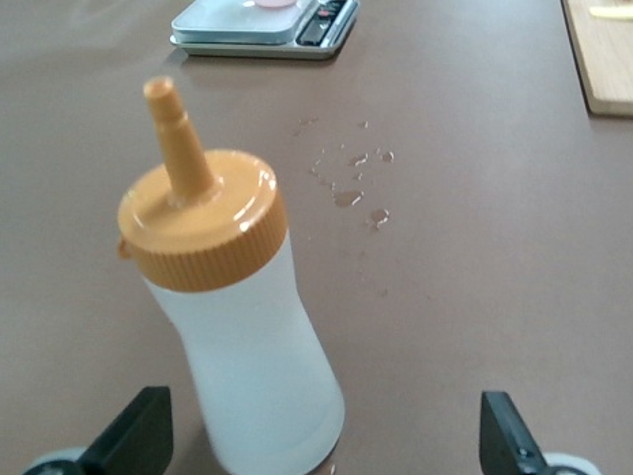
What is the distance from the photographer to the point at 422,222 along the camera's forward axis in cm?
38.0

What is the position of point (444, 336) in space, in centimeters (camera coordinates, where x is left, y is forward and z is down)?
(-7.6, 31.0, 5.9)

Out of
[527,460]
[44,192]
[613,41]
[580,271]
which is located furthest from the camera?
[613,41]

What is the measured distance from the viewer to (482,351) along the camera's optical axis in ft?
0.982

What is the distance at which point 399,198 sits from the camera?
0.404 m

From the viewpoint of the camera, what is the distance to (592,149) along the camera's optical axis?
0.419 m

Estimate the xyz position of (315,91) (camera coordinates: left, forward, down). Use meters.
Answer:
(0.001, 0.535, -0.149)

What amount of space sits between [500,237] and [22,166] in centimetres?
41.9

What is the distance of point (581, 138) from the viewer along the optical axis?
0.431 m

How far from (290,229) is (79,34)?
498mm

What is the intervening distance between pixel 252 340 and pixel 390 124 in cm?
32.6

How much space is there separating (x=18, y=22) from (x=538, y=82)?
0.701 m

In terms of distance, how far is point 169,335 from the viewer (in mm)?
337

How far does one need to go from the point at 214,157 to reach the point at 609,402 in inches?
9.28

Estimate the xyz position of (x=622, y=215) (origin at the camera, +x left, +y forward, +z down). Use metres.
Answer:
(-0.221, 0.360, -0.015)

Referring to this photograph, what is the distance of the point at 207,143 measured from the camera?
0.487 metres

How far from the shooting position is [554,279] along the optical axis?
0.329 meters

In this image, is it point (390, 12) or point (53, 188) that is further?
point (390, 12)

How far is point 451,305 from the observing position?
12.81 inches

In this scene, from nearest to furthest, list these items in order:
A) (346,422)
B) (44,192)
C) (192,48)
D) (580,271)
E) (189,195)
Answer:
(189,195)
(346,422)
(580,271)
(44,192)
(192,48)

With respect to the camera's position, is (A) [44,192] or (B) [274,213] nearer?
(B) [274,213]

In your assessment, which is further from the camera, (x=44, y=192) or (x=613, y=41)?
(x=613, y=41)

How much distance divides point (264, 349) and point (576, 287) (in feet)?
0.717
